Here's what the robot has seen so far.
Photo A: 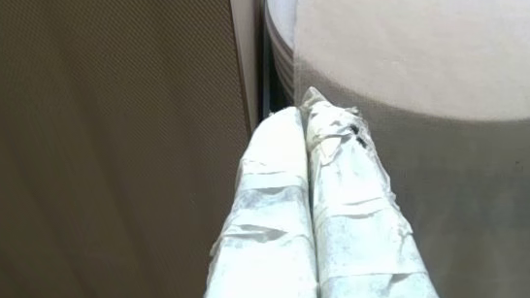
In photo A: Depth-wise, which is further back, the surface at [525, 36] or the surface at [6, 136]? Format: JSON {"answer": "surface at [525, 36]"}
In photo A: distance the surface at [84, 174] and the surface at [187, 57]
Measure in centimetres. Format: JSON {"answer_cm": 9.6}
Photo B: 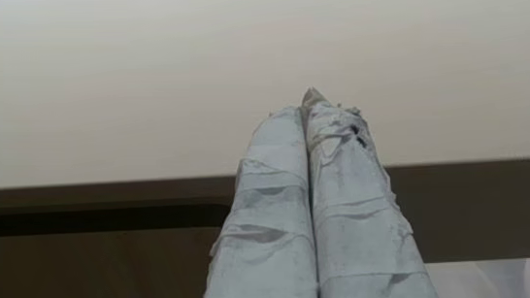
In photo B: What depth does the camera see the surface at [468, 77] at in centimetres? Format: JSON {"answer_cm": 33.4}
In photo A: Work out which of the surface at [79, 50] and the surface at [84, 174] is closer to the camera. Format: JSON {"answer": "surface at [79, 50]"}
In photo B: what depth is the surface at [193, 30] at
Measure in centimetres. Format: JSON {"answer_cm": 38.8}
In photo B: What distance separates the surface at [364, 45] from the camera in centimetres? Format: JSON {"answer_cm": 36.1}
